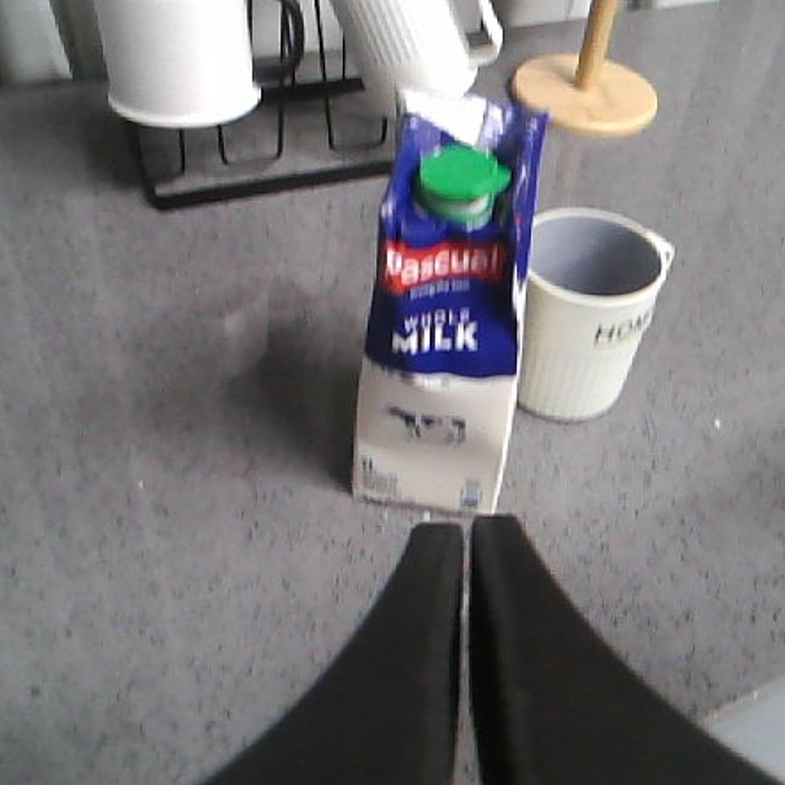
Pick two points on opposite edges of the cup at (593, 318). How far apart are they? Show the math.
Real span: about 11.8 cm
Opposite edges: (581, 420), (607, 212)
Span in the image = sqrt((607 - 581)^2 + (420 - 212)^2) = 210 px
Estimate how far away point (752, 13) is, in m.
0.94
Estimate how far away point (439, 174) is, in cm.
32.4
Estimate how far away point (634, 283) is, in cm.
49.0
